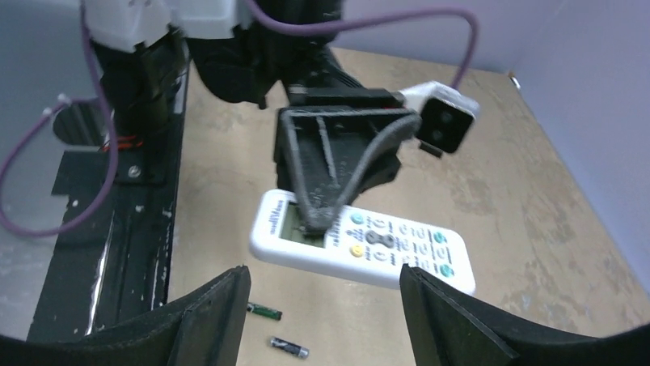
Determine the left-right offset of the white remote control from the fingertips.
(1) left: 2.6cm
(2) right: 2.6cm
(2)
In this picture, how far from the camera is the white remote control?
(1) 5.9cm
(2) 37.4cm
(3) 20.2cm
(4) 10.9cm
(3)
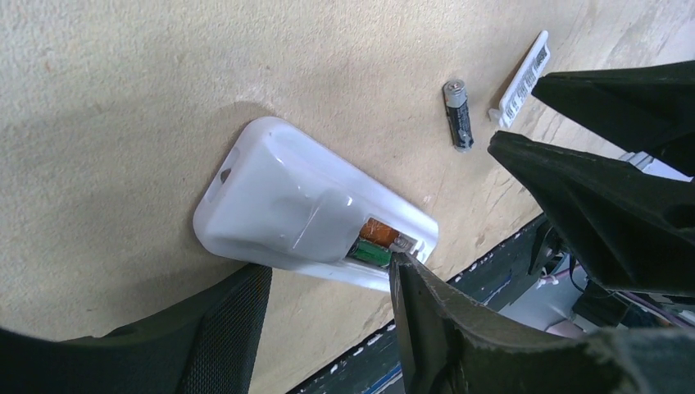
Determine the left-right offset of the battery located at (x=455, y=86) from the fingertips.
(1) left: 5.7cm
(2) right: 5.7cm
(2)
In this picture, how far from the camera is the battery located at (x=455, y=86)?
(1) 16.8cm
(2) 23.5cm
(1)
